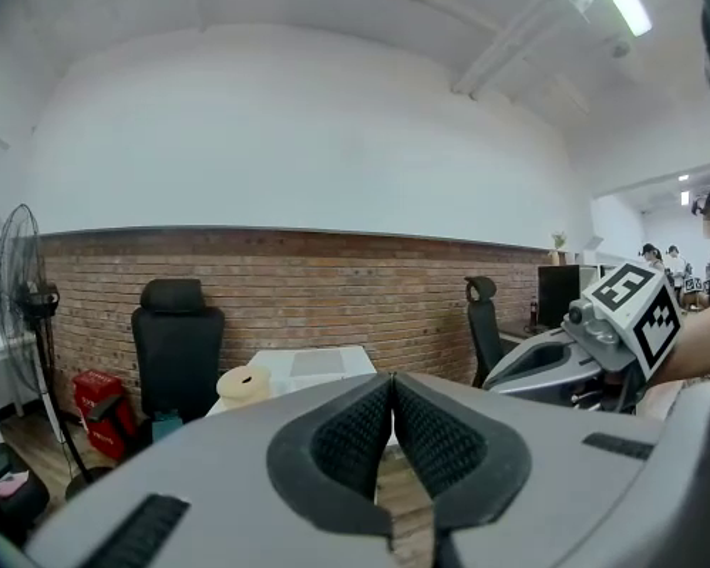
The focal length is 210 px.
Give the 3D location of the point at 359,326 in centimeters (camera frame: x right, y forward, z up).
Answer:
(2.4, 132.0, -26.4)

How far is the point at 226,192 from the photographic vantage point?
1.020m

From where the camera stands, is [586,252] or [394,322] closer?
[394,322]

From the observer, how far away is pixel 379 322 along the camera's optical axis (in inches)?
52.97

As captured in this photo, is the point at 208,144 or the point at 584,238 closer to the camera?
the point at 208,144

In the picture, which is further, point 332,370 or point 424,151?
point 424,151

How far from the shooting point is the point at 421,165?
1239 mm

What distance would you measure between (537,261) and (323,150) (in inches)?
84.33

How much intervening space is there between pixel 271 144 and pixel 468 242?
142.8 cm

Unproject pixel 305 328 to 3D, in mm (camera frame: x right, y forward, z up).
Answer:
(-292, 1257, -258)

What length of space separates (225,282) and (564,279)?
219.4 centimetres

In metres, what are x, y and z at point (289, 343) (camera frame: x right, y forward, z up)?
(-0.384, 1.242, -0.349)

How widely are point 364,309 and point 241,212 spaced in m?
0.886

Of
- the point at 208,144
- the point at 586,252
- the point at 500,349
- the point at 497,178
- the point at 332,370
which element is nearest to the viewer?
the point at 332,370

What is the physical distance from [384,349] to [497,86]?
107.59 inches

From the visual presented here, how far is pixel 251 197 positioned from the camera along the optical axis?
1.049 meters

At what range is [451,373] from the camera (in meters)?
1.466

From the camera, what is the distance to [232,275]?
1169 mm

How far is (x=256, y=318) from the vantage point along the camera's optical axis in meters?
1.204

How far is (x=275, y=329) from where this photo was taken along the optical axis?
1.225m

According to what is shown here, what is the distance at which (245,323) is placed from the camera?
119.2 centimetres

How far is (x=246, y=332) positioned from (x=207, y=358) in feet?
0.849

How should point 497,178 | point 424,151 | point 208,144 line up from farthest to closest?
1. point 497,178
2. point 424,151
3. point 208,144
